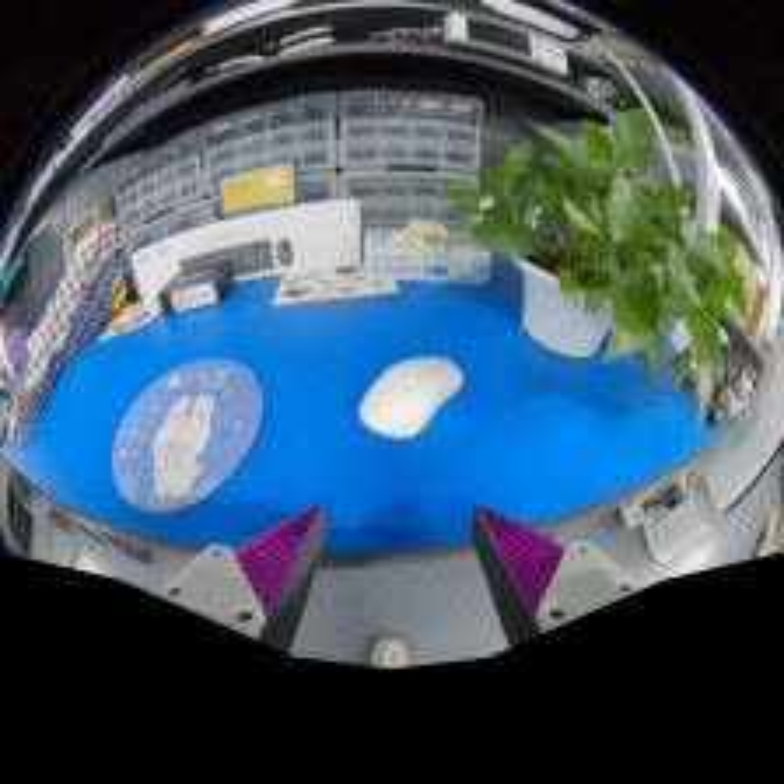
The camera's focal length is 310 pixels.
Going by the picture, should the green potted plant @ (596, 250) be shifted left or right to make it less off-centre?
=> Left.
If a robot mixed up left and right and fetched what it thought was the left one of the green potted plant and the white mouse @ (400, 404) in this image, which would it bring, the white mouse or the green potted plant?
=> The green potted plant.
